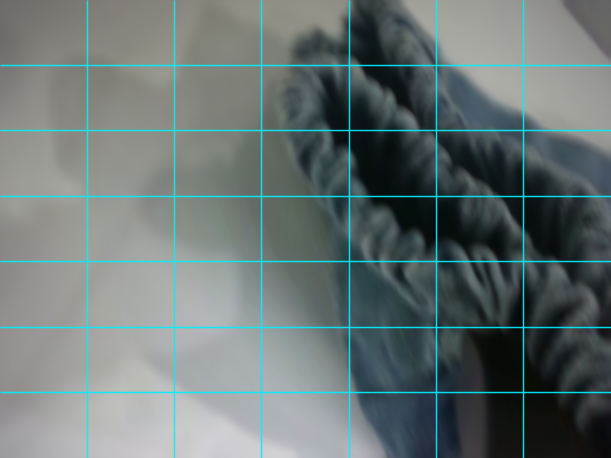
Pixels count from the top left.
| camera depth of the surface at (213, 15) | 219 millimetres |
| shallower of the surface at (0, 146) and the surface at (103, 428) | the surface at (0, 146) |
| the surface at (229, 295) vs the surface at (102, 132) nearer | the surface at (102, 132) |
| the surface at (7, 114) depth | 173 millimetres |
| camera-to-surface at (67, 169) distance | 189 millimetres |
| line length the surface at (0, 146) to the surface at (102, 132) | 32 millimetres |
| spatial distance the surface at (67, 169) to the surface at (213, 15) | 77 millimetres |
